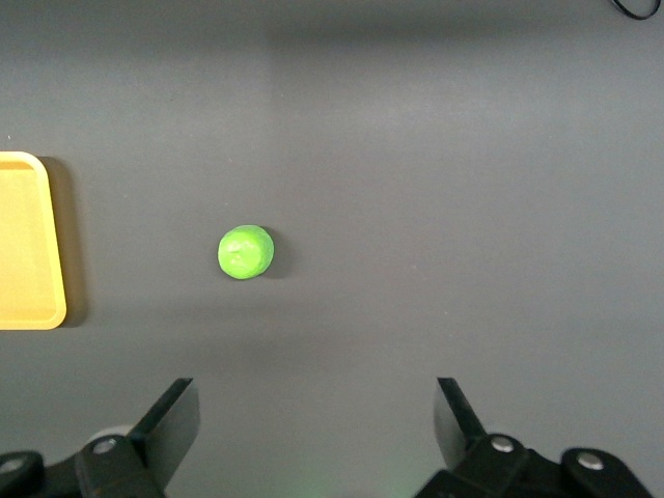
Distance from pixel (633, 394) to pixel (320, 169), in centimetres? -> approx 59.5 cm
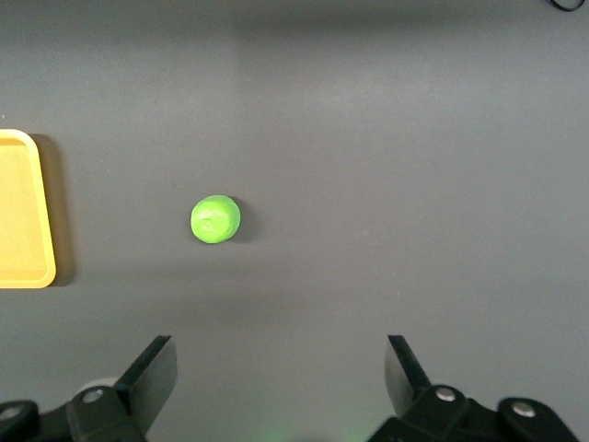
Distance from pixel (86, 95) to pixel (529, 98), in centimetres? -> approx 69.8 cm
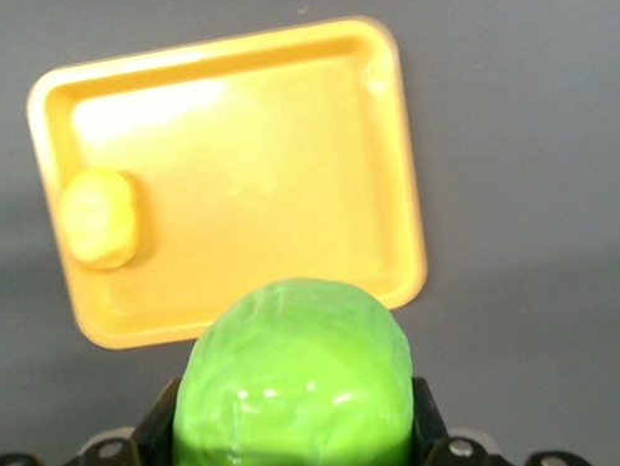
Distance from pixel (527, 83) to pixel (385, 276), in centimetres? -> approx 22.5 cm
